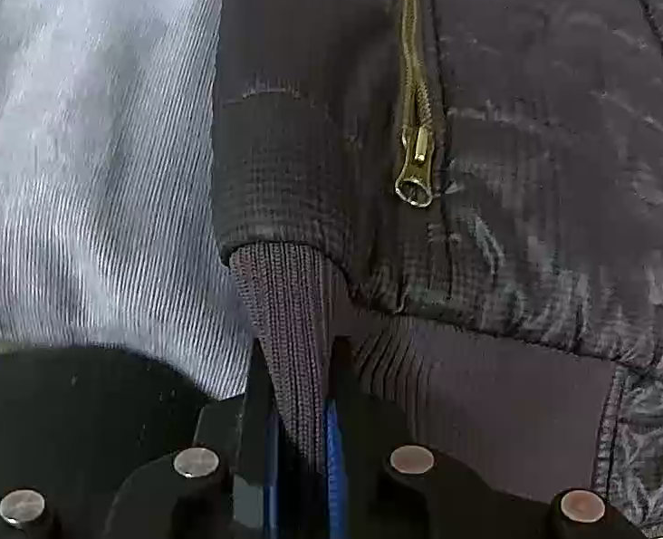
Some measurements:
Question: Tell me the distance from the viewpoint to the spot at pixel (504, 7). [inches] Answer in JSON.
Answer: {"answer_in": 9.0}

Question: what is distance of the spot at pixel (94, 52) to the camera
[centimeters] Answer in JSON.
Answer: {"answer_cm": 15.7}

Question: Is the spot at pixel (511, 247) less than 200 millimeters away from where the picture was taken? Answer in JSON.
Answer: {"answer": true}

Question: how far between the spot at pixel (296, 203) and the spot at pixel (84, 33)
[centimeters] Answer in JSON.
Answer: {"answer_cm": 10.4}

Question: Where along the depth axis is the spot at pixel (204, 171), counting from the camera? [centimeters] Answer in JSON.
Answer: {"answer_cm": 15.7}

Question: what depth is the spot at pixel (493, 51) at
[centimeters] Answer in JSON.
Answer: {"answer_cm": 21.0}

